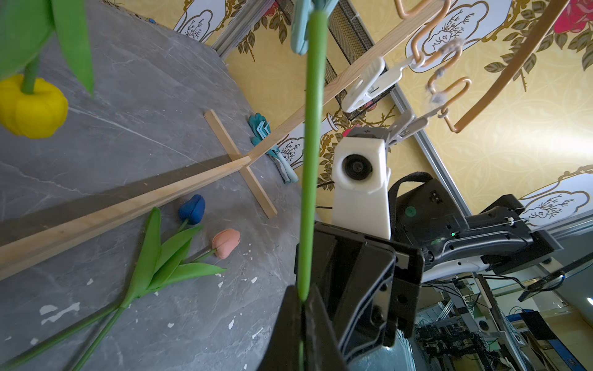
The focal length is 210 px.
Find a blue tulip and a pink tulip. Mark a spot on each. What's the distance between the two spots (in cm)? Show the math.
Blue tulip: pixel (192, 209), depth ≈ 30.0 cm
Pink tulip: pixel (225, 241), depth ≈ 32.5 cm
Offset in the image plane ≈ 6.4 cm
Depth offset = 32.5 - 30.0 = 2.5 cm
Distance = √(offset in the image plane² + depth offset²) = √(6.4² + 2.5²) = 6.9 cm
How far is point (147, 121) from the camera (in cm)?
34.8
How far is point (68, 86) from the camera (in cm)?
27.5
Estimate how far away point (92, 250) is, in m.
0.218
